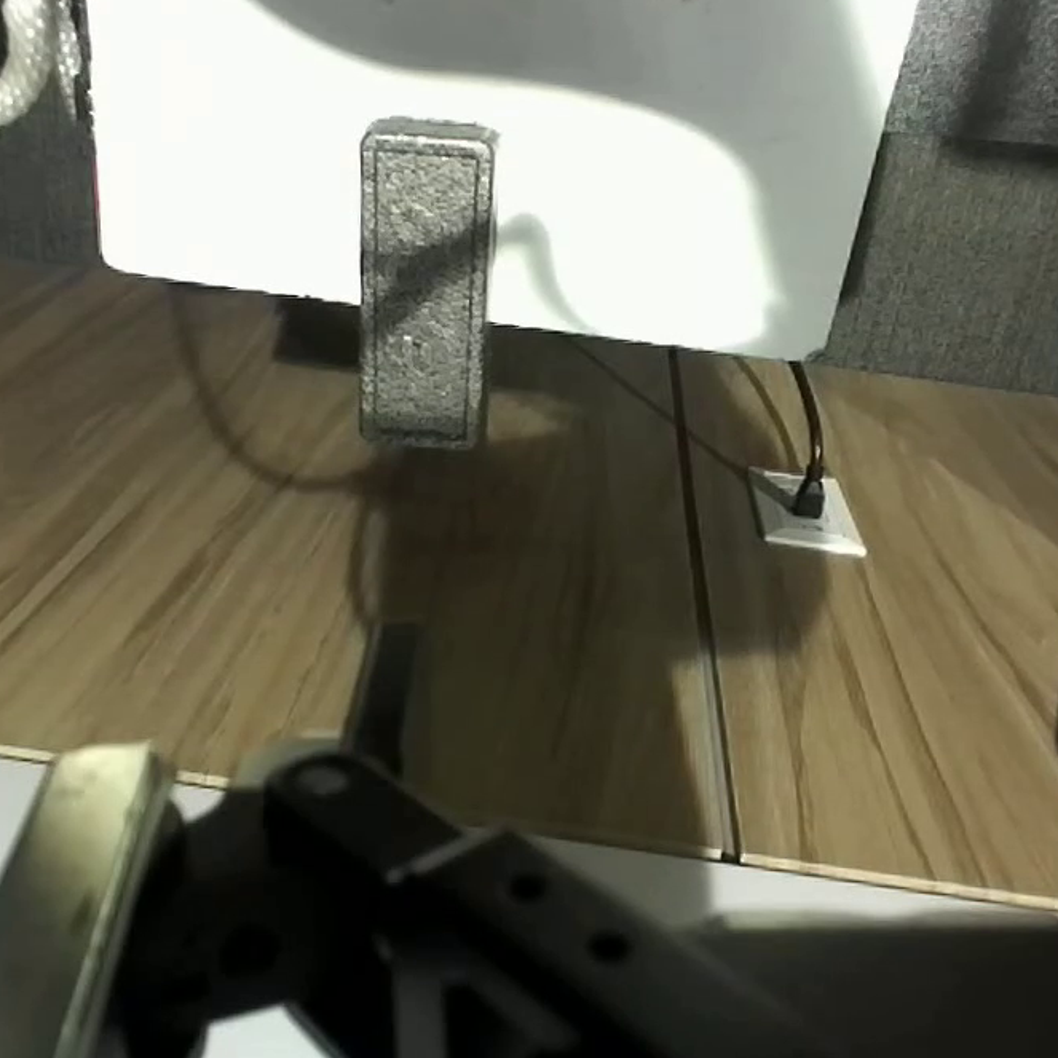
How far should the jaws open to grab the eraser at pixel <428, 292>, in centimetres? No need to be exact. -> Roughly 5cm.
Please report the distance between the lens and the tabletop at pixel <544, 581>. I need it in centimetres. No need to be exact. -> Approximately 83cm.
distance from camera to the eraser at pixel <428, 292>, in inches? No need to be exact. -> About 17in.
